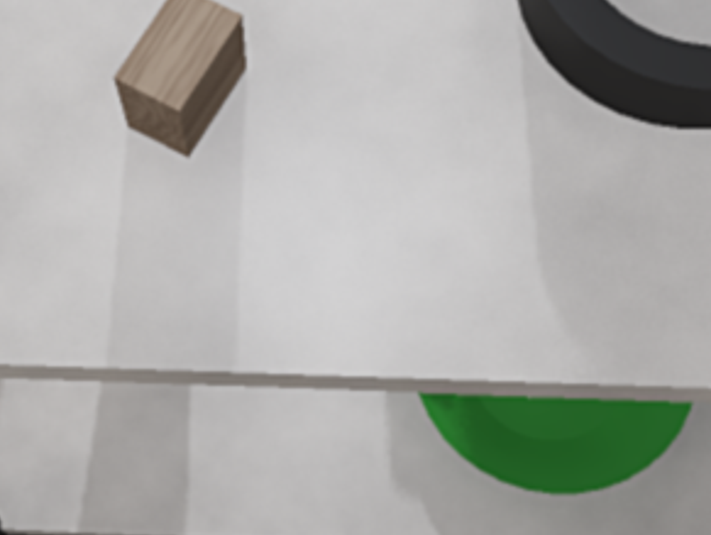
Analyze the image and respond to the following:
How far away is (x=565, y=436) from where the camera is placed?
26.40 inches

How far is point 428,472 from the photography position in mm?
664

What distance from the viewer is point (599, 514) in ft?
2.166

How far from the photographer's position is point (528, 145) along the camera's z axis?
39.1 centimetres

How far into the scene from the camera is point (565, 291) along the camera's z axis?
37.4cm

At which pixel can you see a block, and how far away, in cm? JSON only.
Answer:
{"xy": [182, 69], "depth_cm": 36.2}

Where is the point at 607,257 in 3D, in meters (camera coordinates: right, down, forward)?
(0.073, -0.002, 0.379)

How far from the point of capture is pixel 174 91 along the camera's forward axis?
0.360 m

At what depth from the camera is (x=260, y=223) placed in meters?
0.379

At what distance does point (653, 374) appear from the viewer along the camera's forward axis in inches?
14.41
